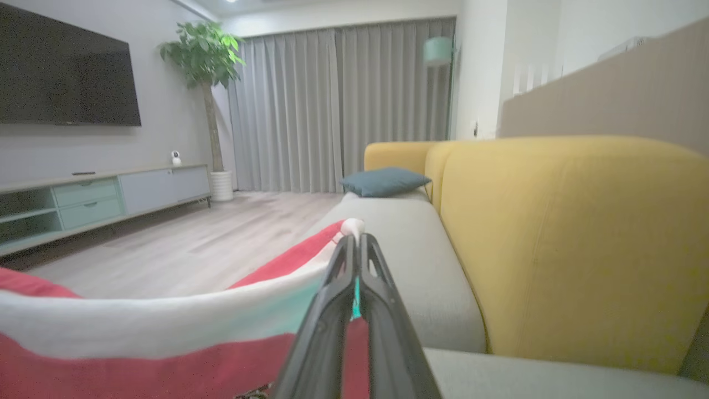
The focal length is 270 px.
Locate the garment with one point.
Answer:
[167, 321]

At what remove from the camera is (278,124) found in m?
3.83

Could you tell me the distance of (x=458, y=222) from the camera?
3.100 ft

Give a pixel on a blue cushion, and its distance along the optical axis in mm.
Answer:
(385, 182), 1682 mm

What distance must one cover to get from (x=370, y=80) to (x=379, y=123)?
1.801ft

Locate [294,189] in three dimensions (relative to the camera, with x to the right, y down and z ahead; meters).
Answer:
(-0.896, -0.482, 4.044)

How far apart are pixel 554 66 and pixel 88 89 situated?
3205 millimetres

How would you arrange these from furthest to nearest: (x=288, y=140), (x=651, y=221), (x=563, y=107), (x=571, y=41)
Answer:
(x=288, y=140) > (x=571, y=41) > (x=563, y=107) > (x=651, y=221)

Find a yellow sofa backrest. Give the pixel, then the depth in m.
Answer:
(564, 243), 0.414 m

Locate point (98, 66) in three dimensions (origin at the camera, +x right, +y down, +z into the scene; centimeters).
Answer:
(-205.6, -124.6, 208.4)

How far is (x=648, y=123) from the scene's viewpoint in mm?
561

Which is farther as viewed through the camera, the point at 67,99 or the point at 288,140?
the point at 288,140

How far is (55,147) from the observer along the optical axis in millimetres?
1876

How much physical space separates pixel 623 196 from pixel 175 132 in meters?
3.61

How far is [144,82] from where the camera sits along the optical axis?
8.383 ft

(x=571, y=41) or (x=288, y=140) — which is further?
(x=288, y=140)

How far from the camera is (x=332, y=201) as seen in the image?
3308mm

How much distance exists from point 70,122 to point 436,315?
2.79 metres

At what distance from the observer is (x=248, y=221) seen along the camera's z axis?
2513 mm

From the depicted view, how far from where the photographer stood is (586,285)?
1.366 feet
